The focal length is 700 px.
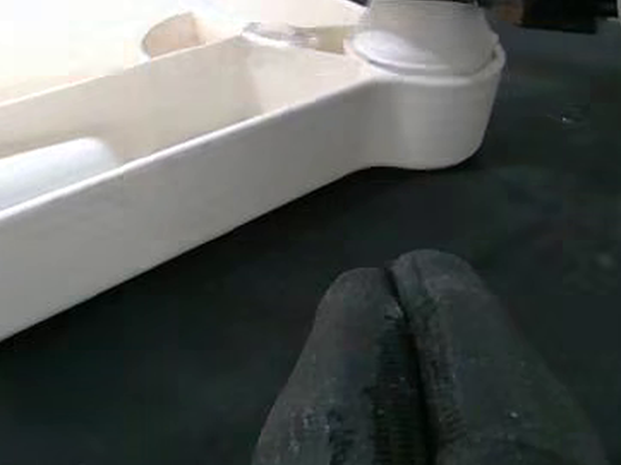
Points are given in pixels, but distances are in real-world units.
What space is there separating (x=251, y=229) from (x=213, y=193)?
0.082 ft

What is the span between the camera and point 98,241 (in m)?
0.177

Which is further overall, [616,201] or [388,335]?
[616,201]

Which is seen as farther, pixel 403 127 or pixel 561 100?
pixel 561 100

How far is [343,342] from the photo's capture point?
0.074 metres

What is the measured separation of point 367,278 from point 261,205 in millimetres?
125

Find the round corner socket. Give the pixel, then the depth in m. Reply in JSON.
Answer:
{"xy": [428, 84], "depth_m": 0.224}

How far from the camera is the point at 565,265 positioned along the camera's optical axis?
0.211 metres

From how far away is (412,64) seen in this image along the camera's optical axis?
8.74 inches

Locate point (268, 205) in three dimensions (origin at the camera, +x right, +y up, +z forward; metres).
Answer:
(-0.012, 0.008, 0.211)

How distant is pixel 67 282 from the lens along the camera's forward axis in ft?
0.578

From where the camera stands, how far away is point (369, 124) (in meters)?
0.227

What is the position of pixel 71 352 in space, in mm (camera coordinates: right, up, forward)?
(-59, -30, 177)

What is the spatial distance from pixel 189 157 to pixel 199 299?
3.9cm

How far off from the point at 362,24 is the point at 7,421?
15.7cm

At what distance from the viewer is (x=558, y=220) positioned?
0.227 m

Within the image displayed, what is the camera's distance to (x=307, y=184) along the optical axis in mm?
221
